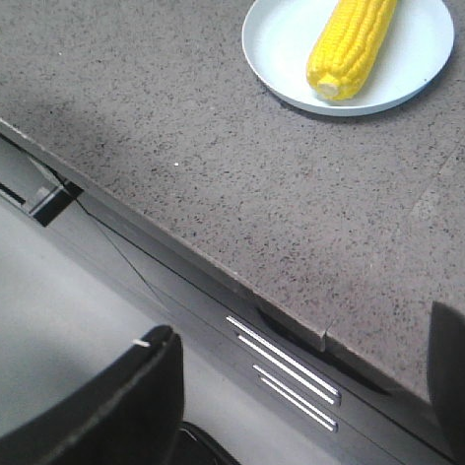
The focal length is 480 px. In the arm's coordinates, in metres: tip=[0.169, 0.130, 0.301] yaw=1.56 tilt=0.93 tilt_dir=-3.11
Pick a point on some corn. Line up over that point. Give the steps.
Corn: pixel (342, 59)
Spot straight below the gripper: (330, 462)
Error right in the picture ~ 0.021 m
Error up in the picture ~ 0.270 m
Picture right, in the arm's axes = (cos(yaw), sin(yaw)) = (cos(1.56), sin(1.56)) = (0.011, 1.000)
Picture up, in the arm's axes = (-sin(yaw), cos(yaw)) = (-1.000, 0.011)
Move = error right * picture right + error up * picture up = 0.021 * (0.011, 1.000) + 0.270 * (-1.000, 0.011) = (-0.270, 0.024) m
New position = tip + move = (0.169, 0.130) + (-0.270, 0.024) = (-0.101, 0.154) m
Length of the move = sqrt((-0.270)**2 + 0.024**2) = 0.271 m
Lined up before moving (within 0.02 m)? 0.271 >= 0.02, so no
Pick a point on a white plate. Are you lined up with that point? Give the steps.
White plate: pixel (283, 30)
Spot straight below the gripper: (330, 462)
Error right in the picture ~ -0.029 m
Error up in the picture ~ 0.364 m
Picture right, in the arm's axes = (cos(yaw), sin(yaw)) = (cos(1.56), sin(1.56)) = (0.011, 1.000)
Picture up, in the arm's axes = (-sin(yaw), cos(yaw)) = (-1.000, 0.011)
Move = error right * picture right + error up * picture up = -0.029 * (0.011, 1.000) + 0.364 * (-1.000, 0.011) = (-0.364, -0.025) m
New position = tip + move = (0.169, 0.130) + (-0.364, -0.025) = (-0.195, 0.105) m
Length of the move = sqrt((-0.364)**2 + (-0.025)**2) = 0.365 m
Lined up (within 0.02 m)? 0.365 >= 0.02, so no
